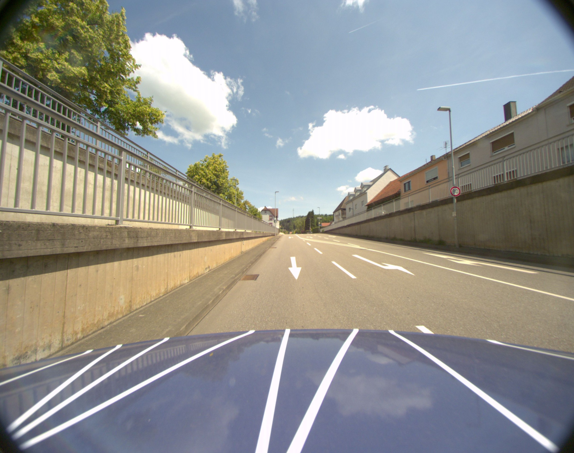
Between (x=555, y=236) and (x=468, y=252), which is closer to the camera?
(x=555, y=236)

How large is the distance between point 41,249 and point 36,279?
1.10 feet

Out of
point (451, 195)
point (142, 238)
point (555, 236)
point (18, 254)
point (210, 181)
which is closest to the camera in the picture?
point (18, 254)

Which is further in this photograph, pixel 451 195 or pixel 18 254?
pixel 451 195

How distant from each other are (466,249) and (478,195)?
295 cm

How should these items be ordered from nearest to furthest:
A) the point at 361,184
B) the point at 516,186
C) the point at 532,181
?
the point at 532,181 < the point at 516,186 < the point at 361,184

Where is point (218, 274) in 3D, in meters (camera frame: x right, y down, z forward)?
(-2.42, 1.58, 6.97)

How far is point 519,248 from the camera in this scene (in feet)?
28.5

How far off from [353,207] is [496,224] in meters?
41.0

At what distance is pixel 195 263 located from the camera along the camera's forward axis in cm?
575

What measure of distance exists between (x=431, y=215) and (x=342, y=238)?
1335 cm

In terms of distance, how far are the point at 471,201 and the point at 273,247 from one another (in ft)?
45.4

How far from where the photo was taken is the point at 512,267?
23.5ft

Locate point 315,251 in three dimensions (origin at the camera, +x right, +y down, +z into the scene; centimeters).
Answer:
(190, 153, 1382)

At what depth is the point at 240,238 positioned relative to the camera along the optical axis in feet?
35.2

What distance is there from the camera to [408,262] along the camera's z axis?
8.91 metres

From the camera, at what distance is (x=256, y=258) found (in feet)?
34.5

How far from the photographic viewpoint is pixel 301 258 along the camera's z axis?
1105cm

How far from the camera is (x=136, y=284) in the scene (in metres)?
3.52

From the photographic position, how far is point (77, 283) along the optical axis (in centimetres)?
256

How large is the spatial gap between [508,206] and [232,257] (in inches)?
504

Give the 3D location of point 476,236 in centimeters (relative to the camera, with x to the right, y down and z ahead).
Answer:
(995, 41, 1067)

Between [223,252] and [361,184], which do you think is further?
[361,184]
